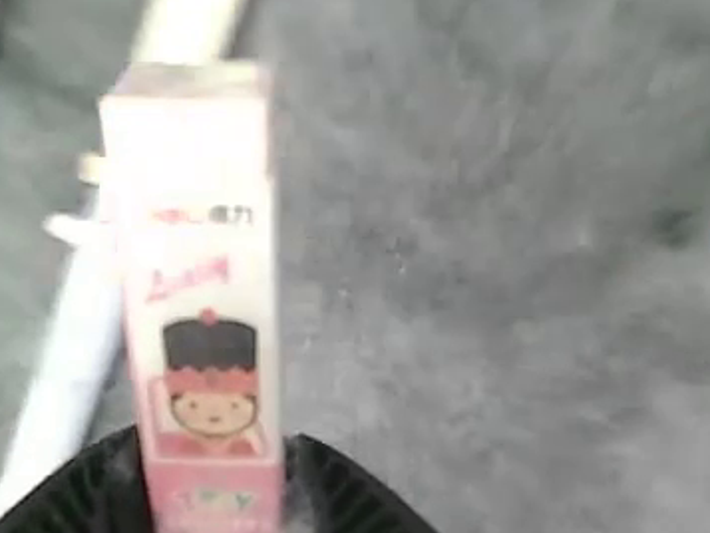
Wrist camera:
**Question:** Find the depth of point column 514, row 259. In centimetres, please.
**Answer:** approximately 16.4 cm

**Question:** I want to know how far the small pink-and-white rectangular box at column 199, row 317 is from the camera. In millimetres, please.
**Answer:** approximately 103 mm

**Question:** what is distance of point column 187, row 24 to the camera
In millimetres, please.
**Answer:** approximately 138 mm

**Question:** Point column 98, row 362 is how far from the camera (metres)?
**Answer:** approximately 0.164 m

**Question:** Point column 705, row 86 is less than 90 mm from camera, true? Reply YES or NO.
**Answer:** NO

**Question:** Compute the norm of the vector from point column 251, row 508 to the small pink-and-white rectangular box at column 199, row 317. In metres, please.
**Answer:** approximately 0.032 m

